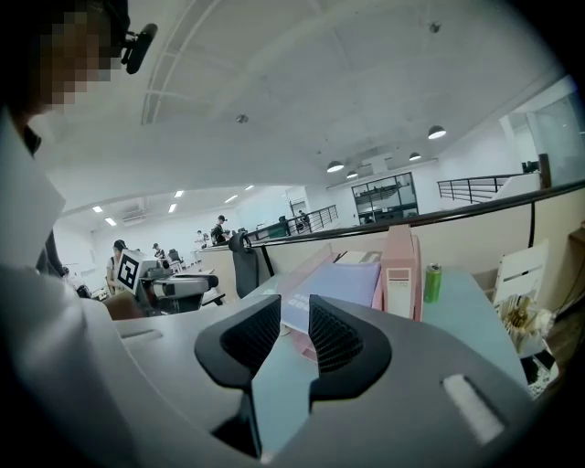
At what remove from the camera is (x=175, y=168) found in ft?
6.170

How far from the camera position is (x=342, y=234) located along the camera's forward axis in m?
0.762

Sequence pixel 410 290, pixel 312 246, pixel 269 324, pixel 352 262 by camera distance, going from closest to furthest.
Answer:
pixel 269 324 → pixel 410 290 → pixel 352 262 → pixel 312 246

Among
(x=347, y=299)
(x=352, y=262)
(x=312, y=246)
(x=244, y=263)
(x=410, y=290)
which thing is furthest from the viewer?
(x=244, y=263)

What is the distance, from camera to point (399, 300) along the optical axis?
0.644 feet

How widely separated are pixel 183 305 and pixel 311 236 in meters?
0.795

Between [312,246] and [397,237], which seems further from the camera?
[312,246]

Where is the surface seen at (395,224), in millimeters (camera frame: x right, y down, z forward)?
(505, -18, 592)

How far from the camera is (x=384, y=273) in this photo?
21.1 cm

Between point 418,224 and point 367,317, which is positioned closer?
point 367,317

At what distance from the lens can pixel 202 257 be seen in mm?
2030

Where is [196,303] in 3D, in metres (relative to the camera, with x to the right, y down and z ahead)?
(-0.178, 0.138, 0.204)

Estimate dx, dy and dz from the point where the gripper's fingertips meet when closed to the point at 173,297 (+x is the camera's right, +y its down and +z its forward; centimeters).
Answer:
(-20.1, 6.7, 6.9)

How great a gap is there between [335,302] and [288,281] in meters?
0.290

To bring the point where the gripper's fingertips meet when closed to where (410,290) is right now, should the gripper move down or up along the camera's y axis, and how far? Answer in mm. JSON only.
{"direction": "down", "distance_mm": 54}

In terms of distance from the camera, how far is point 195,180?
7.197 feet

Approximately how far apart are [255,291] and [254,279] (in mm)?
110

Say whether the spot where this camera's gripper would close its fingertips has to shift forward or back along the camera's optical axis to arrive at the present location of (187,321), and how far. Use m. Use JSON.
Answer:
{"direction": "back", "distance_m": 0.058}

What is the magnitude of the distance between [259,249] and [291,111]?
320.5 cm

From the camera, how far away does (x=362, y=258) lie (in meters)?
0.417

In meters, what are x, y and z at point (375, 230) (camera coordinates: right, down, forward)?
(0.419, 0.014, 0.647)

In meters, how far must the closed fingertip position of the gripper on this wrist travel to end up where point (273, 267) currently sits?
1.053

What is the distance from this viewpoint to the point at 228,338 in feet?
0.165

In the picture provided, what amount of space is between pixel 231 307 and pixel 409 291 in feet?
0.884

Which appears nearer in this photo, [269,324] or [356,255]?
[269,324]

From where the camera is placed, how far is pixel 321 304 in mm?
88

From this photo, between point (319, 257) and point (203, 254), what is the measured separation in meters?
2.198
